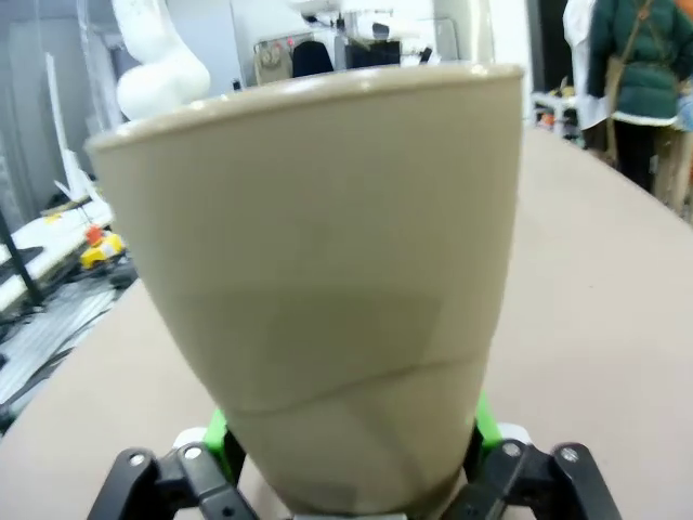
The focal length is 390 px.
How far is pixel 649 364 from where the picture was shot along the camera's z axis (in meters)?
0.180

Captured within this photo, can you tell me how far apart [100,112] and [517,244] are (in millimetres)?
3874

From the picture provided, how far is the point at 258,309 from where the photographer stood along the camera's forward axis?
0.062m

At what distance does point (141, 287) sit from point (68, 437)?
7.57 inches

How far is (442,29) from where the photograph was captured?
3198 millimetres

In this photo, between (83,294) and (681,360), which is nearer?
(681,360)

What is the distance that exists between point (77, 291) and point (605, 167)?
101.7 centimetres

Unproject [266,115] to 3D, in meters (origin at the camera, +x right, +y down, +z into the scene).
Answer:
(-0.011, -0.021, 0.048)

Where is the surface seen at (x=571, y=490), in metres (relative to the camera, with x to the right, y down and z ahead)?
(0.053, 0.051, 0.073)

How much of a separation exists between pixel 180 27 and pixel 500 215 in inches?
170.52

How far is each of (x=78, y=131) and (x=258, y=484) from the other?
3.607 metres

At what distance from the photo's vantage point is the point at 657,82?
1128 millimetres

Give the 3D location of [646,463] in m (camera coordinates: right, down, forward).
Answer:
(0.141, 0.089, 0.130)

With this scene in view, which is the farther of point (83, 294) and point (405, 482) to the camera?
point (83, 294)

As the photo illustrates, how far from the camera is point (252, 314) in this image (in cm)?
6.3

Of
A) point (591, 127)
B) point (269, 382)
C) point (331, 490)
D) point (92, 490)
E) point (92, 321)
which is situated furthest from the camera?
point (591, 127)

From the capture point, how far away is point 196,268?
5.9 cm

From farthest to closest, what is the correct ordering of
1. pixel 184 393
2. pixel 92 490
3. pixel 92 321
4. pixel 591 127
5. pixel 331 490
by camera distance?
pixel 591 127 → pixel 92 321 → pixel 184 393 → pixel 92 490 → pixel 331 490

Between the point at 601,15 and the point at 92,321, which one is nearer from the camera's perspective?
the point at 92,321

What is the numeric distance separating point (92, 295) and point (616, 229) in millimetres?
869

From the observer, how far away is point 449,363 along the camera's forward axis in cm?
7.4

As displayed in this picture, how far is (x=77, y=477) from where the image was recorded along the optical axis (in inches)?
6.47

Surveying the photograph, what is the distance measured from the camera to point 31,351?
53.0cm
